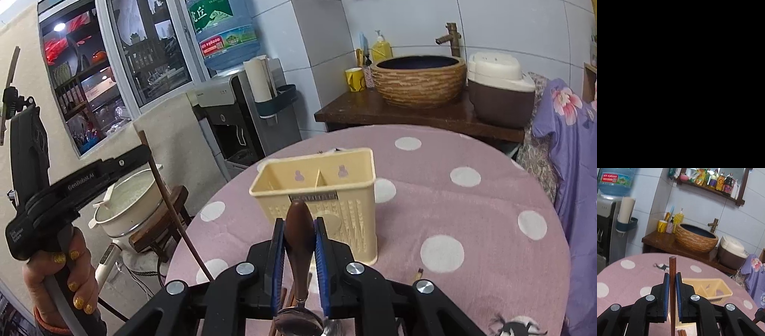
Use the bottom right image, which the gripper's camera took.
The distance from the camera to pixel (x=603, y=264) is 702 mm.
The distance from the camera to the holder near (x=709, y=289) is 337 mm.
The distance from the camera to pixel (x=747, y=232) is 1132 mm.
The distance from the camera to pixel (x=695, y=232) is 1099 mm.
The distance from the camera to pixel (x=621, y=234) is 703 mm.
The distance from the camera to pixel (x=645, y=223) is 851 mm.
